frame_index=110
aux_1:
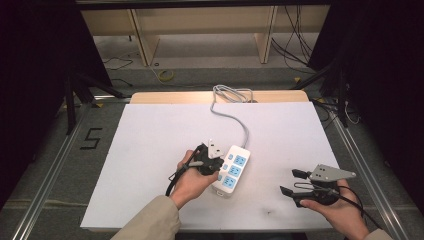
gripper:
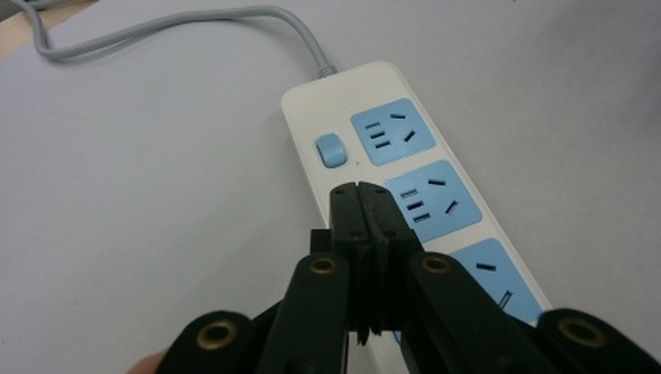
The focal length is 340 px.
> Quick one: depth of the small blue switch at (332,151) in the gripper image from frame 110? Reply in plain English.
I'd estimate 6.7 inches.
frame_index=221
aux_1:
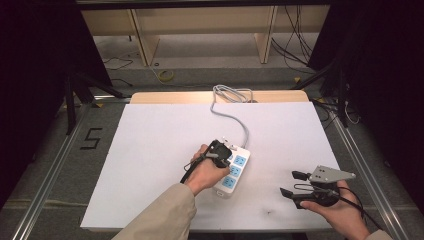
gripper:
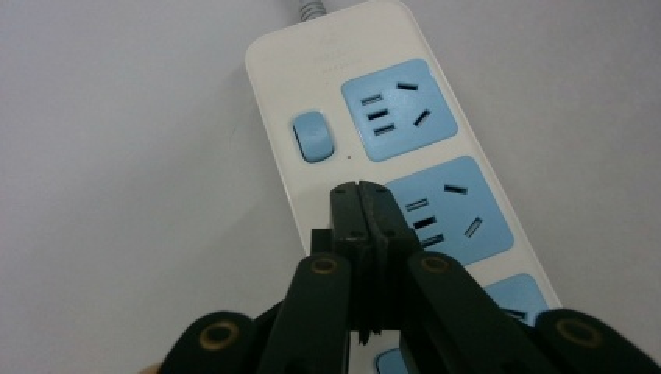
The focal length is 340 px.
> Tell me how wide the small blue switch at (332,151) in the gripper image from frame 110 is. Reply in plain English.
My estimate is 0.5 inches.
